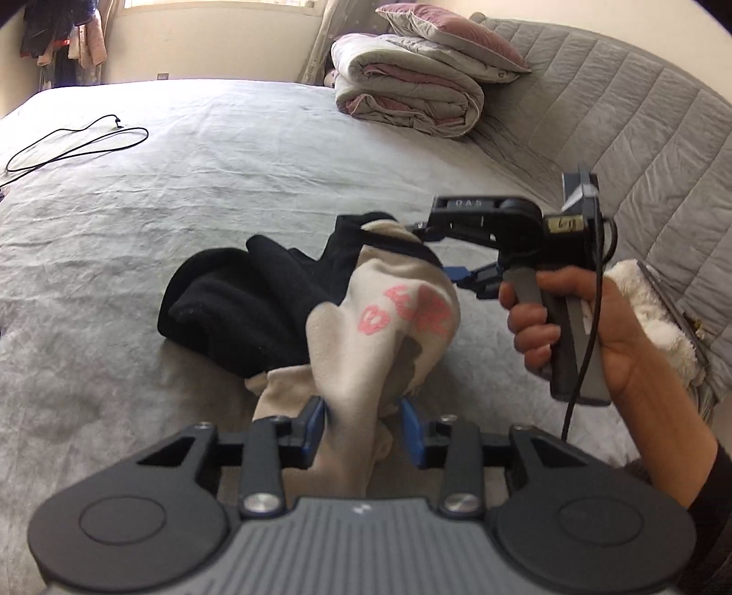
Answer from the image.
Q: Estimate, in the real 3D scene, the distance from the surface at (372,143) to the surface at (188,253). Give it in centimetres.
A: 60.0
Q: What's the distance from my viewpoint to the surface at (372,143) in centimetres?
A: 76.1
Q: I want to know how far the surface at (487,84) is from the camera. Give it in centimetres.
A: 102.2
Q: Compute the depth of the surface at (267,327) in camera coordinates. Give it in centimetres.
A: 22.7
